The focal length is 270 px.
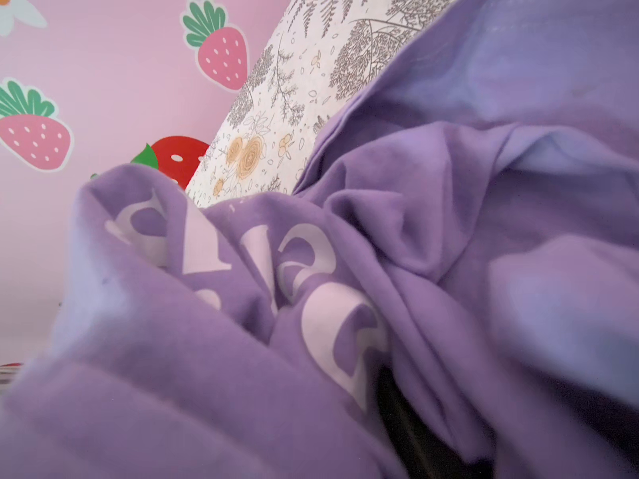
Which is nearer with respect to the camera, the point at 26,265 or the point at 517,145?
the point at 517,145

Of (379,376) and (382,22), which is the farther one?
(382,22)

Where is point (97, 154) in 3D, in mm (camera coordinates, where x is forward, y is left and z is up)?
(348, 295, 106)

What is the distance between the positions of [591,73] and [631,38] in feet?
0.033

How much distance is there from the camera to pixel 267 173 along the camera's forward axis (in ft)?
0.695

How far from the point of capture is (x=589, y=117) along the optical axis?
75 mm

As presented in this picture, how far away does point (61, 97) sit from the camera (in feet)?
0.979

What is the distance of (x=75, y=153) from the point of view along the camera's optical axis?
1.104ft

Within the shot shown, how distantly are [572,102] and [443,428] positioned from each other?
0.298 ft

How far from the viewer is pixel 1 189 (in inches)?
12.93

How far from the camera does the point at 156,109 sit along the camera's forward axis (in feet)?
1.126

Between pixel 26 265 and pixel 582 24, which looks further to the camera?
pixel 26 265

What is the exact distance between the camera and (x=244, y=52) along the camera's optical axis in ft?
1.128

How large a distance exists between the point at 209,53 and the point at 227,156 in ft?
0.494

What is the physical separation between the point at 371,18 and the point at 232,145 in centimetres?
16.9

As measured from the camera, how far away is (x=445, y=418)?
2.51 inches

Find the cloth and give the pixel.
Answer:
(516, 248)

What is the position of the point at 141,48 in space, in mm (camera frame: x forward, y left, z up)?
(300, 206, 206)
